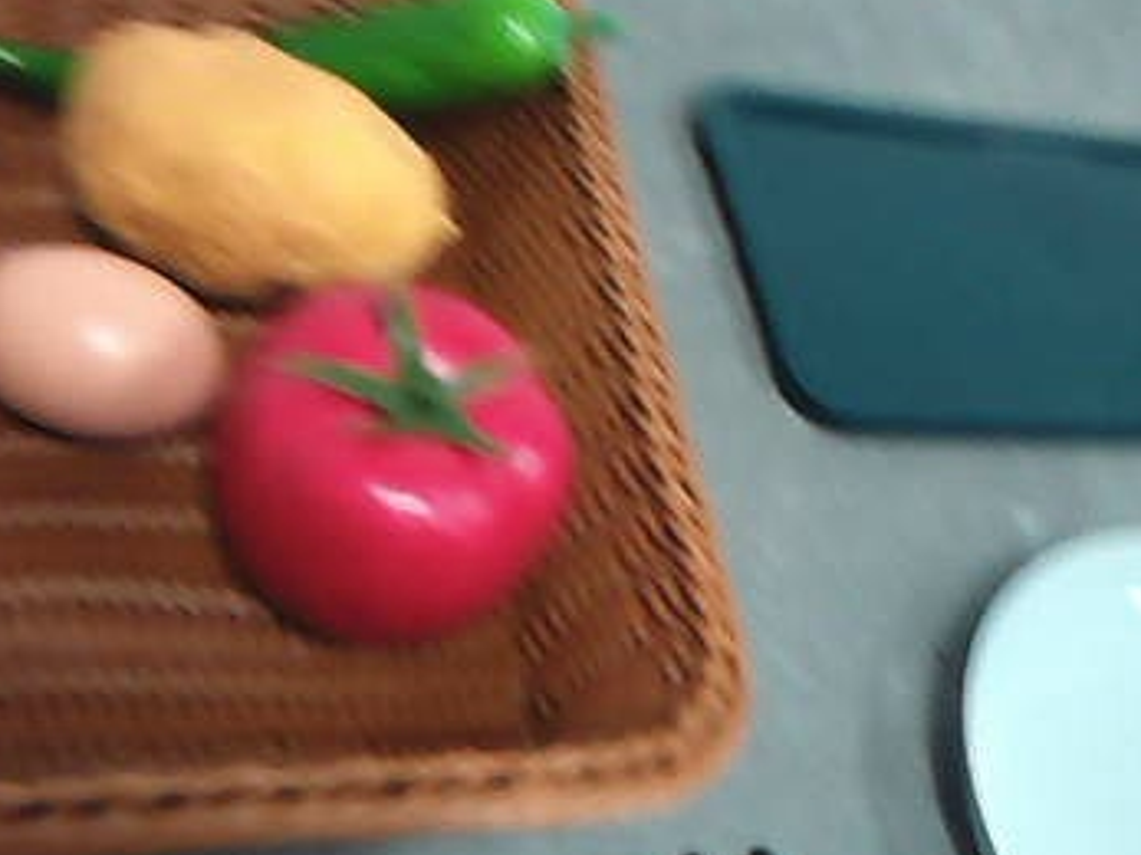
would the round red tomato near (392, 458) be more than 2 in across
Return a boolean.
True
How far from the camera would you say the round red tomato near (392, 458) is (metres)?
0.310
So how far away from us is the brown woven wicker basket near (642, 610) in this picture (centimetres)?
34.7
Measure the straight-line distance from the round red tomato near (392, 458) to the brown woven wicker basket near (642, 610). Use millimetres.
70
